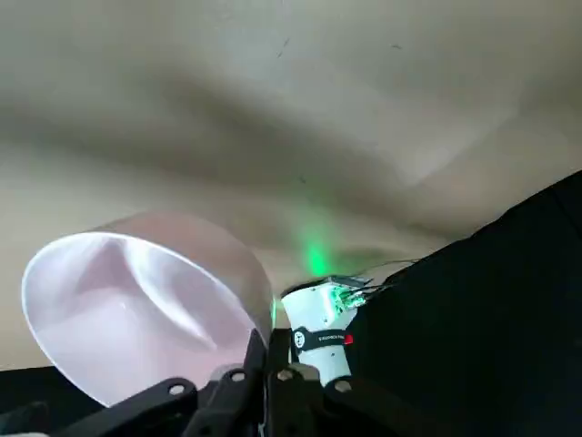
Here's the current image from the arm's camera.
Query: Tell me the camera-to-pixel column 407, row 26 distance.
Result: About 308 mm from the camera.
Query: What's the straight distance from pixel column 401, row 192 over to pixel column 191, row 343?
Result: Straight line: 439 mm.
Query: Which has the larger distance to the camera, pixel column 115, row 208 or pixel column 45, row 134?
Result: Farther: pixel column 115, row 208
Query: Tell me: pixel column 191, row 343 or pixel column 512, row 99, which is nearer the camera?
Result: Pixel column 191, row 343, by the look of it.
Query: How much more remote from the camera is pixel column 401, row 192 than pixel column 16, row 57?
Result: About 294 mm further away.
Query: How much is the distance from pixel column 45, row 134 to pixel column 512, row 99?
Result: They're about 511 mm apart.
